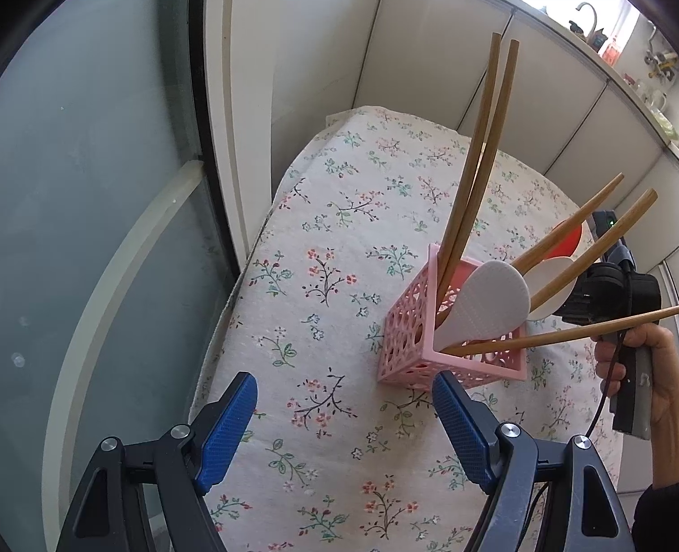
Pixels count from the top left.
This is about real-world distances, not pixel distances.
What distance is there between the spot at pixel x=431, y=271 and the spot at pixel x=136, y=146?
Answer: They're about 17.9 cm apart.
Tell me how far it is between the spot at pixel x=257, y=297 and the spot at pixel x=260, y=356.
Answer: The distance is about 5.0 cm.
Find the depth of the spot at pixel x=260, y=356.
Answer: Its depth is about 21.0 cm.
